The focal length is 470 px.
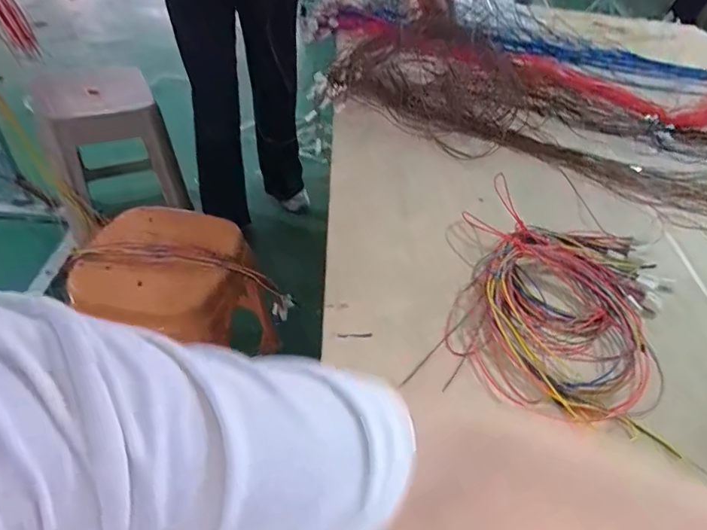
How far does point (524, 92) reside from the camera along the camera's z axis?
0.866m

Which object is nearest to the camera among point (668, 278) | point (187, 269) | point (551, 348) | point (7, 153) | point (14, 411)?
point (14, 411)

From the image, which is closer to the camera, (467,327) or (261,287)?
(467,327)

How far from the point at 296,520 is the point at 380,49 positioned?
0.932 m

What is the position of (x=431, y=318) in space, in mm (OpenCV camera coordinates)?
(93, 63, 559)

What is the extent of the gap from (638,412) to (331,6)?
3.666ft

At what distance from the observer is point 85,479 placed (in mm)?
157

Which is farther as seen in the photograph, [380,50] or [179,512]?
[380,50]

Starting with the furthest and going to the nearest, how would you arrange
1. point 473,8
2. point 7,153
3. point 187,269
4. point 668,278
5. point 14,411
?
point 7,153, point 473,8, point 187,269, point 668,278, point 14,411

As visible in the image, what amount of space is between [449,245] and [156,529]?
21.20 inches

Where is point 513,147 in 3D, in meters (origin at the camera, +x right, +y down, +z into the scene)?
(0.289, -0.213, 0.834)

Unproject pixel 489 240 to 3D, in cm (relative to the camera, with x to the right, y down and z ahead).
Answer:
(19.2, -3.5, 65.4)

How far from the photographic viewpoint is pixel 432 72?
985 mm

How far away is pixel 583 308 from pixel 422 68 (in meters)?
0.627

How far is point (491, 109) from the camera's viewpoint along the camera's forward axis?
34.05 inches

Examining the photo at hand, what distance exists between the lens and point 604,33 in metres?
1.419

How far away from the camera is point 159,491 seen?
0.540 ft

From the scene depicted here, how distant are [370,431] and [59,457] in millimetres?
108

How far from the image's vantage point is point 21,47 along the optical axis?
1308mm

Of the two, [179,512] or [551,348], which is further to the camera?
[551,348]

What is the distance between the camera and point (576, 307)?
0.582 m

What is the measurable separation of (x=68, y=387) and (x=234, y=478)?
64 millimetres

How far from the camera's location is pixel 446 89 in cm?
96.4
